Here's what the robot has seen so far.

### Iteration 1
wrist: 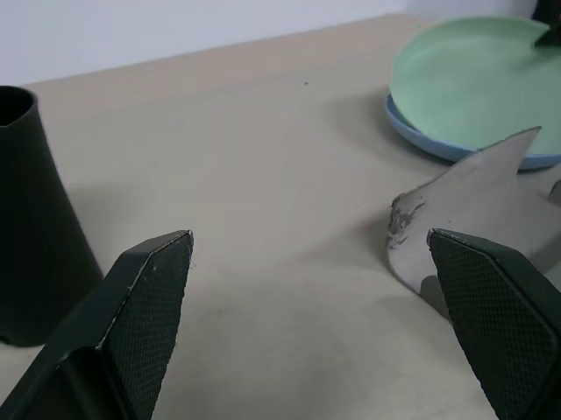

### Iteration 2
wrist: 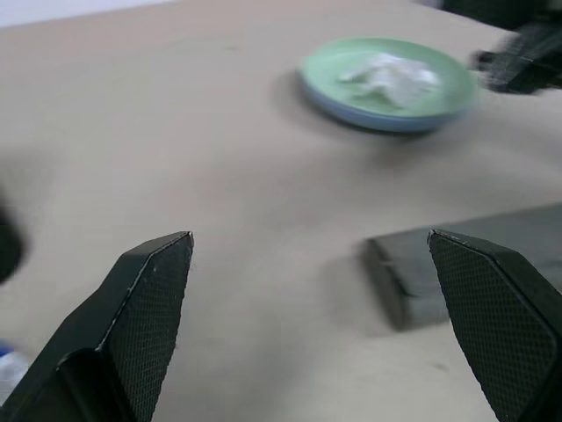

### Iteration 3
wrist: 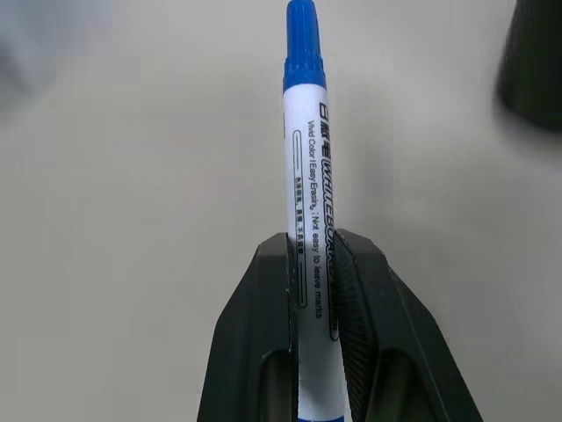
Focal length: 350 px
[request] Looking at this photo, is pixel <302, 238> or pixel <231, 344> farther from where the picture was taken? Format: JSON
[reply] {"estimate": "pixel <302, 238>"}
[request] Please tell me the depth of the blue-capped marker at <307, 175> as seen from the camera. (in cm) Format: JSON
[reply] {"estimate_cm": 9.0}
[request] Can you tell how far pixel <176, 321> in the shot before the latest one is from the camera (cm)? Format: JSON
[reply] {"estimate_cm": 8.6}
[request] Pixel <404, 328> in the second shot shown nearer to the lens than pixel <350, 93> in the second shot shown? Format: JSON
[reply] {"estimate": true}
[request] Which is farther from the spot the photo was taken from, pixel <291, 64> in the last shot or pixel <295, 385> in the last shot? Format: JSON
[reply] {"estimate": "pixel <291, 64> in the last shot"}
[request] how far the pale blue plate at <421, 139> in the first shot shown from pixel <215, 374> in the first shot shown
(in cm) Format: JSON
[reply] {"estimate_cm": 25.3}
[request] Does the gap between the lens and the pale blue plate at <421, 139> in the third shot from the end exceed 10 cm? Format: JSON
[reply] {"estimate": true}
